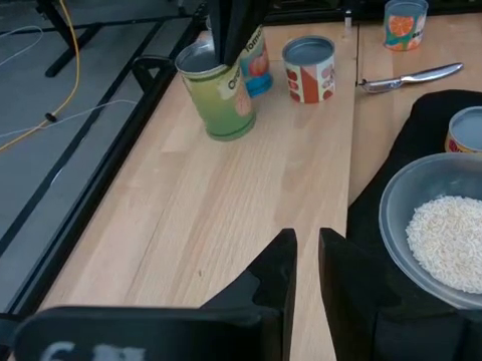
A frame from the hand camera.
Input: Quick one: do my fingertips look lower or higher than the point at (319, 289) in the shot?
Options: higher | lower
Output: higher
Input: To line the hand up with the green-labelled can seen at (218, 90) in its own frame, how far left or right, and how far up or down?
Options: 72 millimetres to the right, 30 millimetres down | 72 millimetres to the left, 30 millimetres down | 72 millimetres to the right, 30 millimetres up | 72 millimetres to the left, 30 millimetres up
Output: 72 millimetres to the left, 30 millimetres up
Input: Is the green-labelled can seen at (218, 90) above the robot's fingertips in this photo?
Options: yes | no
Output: yes
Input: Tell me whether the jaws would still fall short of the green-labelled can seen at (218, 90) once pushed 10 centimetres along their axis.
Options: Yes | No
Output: Yes
